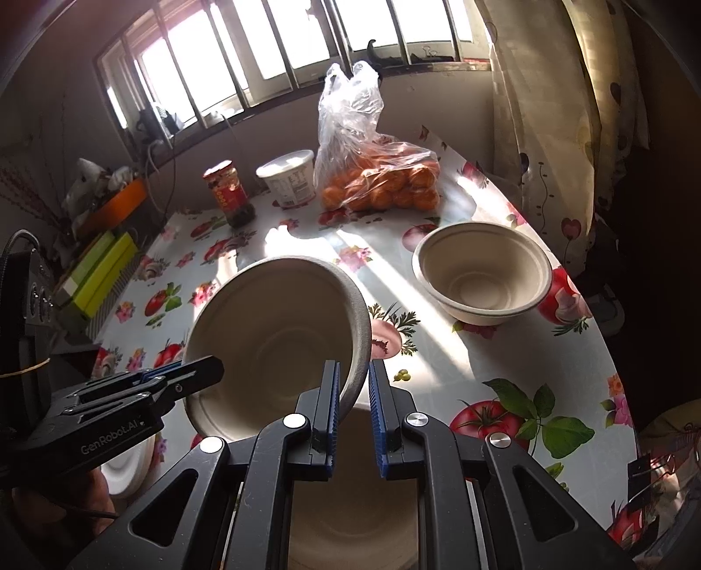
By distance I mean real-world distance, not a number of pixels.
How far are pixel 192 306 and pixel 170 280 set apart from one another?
15.1 cm

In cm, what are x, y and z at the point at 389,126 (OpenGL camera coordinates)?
(9.8, 42.3, -56.3)

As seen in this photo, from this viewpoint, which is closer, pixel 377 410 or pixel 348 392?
pixel 377 410

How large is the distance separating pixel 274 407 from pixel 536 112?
56.0 cm

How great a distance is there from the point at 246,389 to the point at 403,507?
0.465 feet

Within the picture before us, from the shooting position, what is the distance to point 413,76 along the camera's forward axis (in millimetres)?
477

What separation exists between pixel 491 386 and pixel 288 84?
0.752m

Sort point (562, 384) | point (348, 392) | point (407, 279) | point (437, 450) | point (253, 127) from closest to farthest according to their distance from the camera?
1. point (437, 450)
2. point (348, 392)
3. point (562, 384)
4. point (407, 279)
5. point (253, 127)

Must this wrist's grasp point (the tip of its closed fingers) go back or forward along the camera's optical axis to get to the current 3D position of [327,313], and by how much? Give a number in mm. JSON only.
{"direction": "forward", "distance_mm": 46}

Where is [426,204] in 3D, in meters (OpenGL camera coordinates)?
(0.113, 0.138, -0.370)

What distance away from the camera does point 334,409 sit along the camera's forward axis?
0.088m

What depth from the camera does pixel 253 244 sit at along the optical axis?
0.452 metres

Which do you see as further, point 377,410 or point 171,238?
point 171,238

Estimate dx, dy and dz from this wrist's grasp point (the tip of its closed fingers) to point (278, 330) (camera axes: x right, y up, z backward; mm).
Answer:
(-54, 12, -64)

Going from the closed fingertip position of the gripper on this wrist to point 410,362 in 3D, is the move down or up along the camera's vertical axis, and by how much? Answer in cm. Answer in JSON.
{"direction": "down", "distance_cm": 2.1}

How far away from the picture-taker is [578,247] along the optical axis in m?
0.363

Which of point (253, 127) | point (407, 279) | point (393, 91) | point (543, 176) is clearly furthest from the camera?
point (253, 127)

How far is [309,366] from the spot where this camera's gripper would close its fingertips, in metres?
0.056

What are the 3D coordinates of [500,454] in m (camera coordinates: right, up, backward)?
(0.042, -0.043, -0.057)

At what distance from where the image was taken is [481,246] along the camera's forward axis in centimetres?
26.2

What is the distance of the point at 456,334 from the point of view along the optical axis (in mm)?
237

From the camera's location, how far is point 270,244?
17.13 inches

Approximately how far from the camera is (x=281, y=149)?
24.30 inches

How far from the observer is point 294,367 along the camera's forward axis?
0.592 ft

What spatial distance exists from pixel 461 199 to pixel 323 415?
399mm

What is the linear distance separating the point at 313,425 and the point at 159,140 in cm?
92.5
